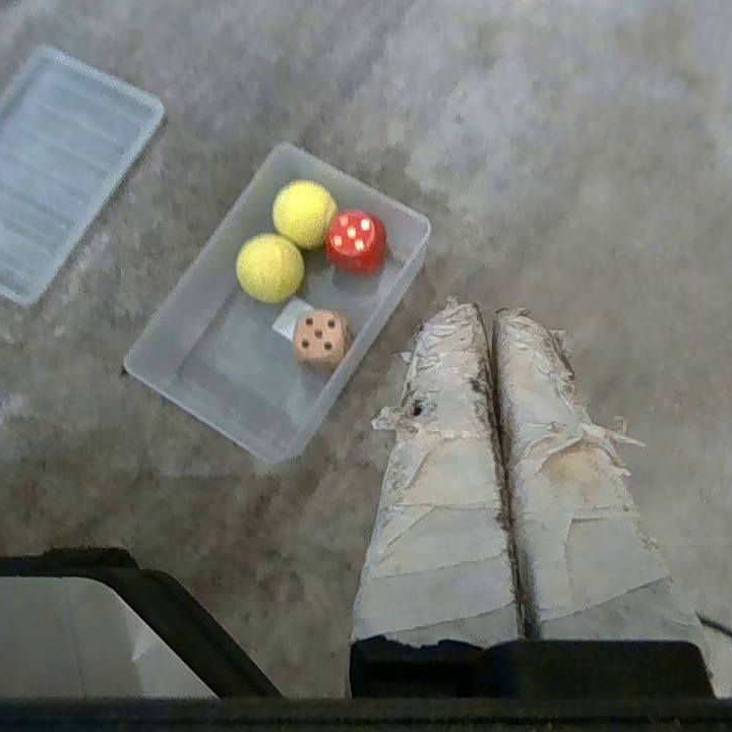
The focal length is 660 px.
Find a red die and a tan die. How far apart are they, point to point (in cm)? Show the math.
Red die: pixel (357, 239), depth ≈ 63.6 cm
Tan die: pixel (321, 337), depth ≈ 61.7 cm
Difference across the image ≈ 10.1 cm
Depth difference = 63.6 − 61.7 = 1.9 cm
Total distance = √(difference across the image² + depth difference²) = √(10.1² + 1.9²) = 10.3 cm
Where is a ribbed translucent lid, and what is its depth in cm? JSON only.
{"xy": [34, 172], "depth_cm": 73.6}
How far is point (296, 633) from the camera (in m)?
0.610
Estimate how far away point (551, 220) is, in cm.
69.0
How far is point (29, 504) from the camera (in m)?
0.652
